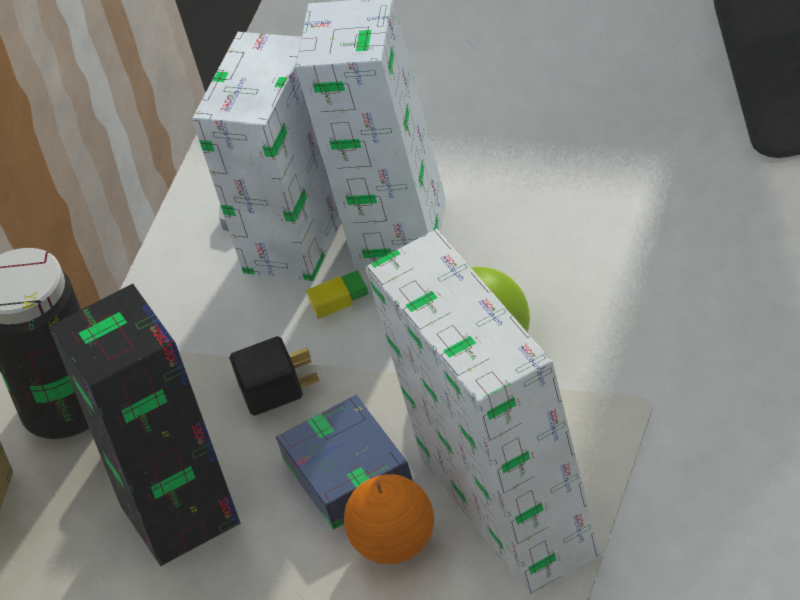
Question: How far away does the box at (267, 159) sit from the point where this was shot? Round it.
Answer: Roughly 2.5 m.

Question: What's farther from the viewpoint: the spot at pixel (63, 175) or the spot at pixel (19, 367)?
Answer: The spot at pixel (63, 175).

Question: I need to know if the jar at (34, 344) is closer than 1 m to the camera.
Answer: No.

